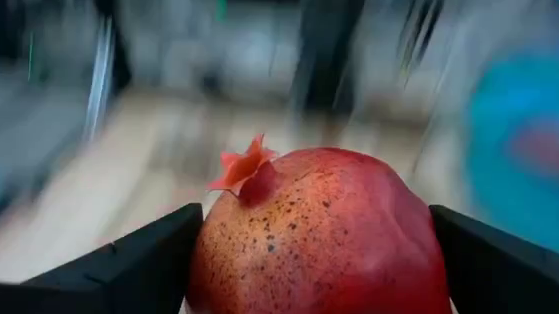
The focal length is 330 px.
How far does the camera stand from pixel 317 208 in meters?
0.074

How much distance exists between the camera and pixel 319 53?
19.66 inches

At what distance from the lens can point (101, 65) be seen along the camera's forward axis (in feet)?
1.779

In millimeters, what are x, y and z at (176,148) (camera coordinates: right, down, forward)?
(-171, -14, 544)

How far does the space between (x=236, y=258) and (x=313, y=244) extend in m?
0.018

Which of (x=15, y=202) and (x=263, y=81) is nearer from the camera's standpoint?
(x=15, y=202)

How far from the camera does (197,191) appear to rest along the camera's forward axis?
470 millimetres

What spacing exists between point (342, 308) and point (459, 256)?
1.69 inches

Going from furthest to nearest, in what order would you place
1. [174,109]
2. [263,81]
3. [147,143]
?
[263,81], [174,109], [147,143]

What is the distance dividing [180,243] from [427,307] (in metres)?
0.063

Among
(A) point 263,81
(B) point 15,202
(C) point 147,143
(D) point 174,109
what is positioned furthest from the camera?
(A) point 263,81

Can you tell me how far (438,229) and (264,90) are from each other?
2.070 feet

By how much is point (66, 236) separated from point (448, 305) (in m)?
0.452

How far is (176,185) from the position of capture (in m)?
0.478

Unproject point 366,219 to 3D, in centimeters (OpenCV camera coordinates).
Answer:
(2.0, 1.4, 7.2)

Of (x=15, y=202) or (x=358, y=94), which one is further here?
(x=358, y=94)

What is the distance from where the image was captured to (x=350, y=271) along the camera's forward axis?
0.066 m

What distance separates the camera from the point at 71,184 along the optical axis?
0.473 meters

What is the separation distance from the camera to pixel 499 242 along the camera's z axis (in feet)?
0.248

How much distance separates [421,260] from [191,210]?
6.6cm

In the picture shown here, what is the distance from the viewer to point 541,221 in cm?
21.1

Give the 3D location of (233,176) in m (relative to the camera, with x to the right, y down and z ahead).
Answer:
(-0.012, 0.005, 0.087)
